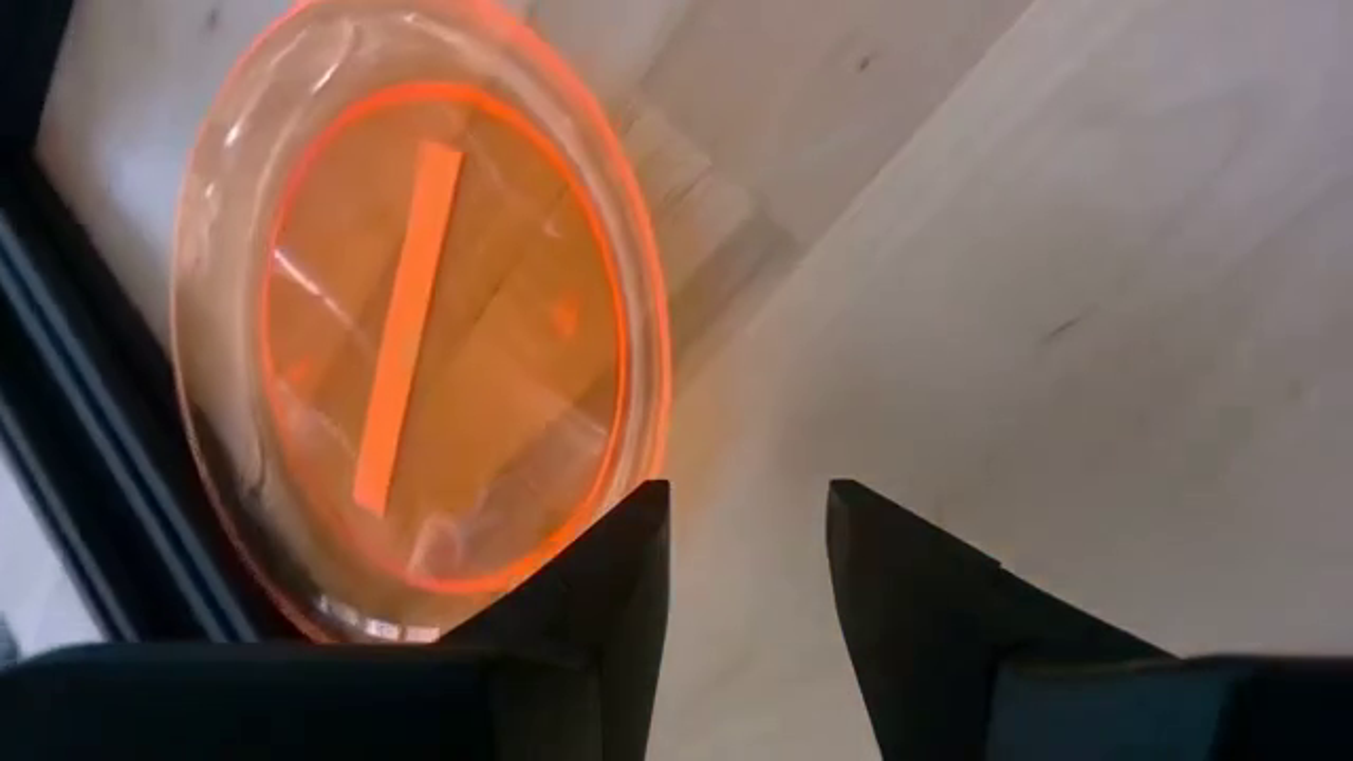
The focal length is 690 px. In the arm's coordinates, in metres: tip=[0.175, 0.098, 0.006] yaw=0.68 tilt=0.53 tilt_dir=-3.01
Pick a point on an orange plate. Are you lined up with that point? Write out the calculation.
Orange plate: at (423, 337)
Spot straight below the gripper: (789, 479)
Offset right in the picture: about -0.092 m
Offset up in the picture: about 0.027 m
Picture right, in the arm's axes = (cos(yaw), sin(yaw)) = (cos(0.68), sin(0.68)) = (0.778, 0.629)
Picture up, in the arm's axes = (-sin(yaw), cos(yaw)) = (-0.629, 0.778)
Move = offset right * picture right + offset up * picture up = -0.092 * (0.778, 0.629) + 0.027 * (-0.629, 0.778) = (-0.089, -0.037) m
New position = tip + move = (0.175, 0.098) + (-0.089, -0.037) = (0.086, 0.061) m
Distance to move = sqrt((-0.089)^2 + (-0.037)^2) = 0.096 m
Lined up (within 0.02 m)? 0.096 >= 0.02, so no
